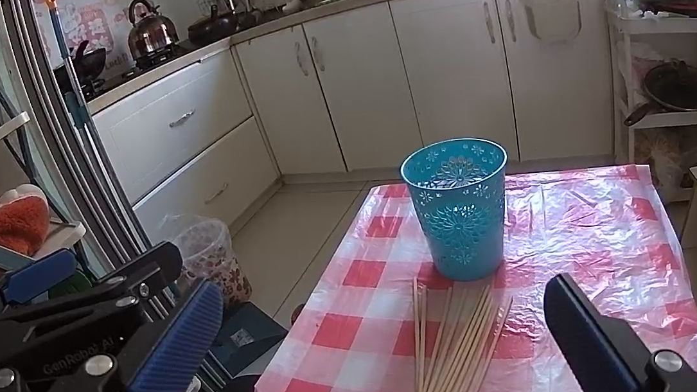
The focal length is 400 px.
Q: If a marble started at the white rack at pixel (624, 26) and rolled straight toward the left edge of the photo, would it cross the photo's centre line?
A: Yes
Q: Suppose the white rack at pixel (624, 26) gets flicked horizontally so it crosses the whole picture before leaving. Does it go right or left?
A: Left
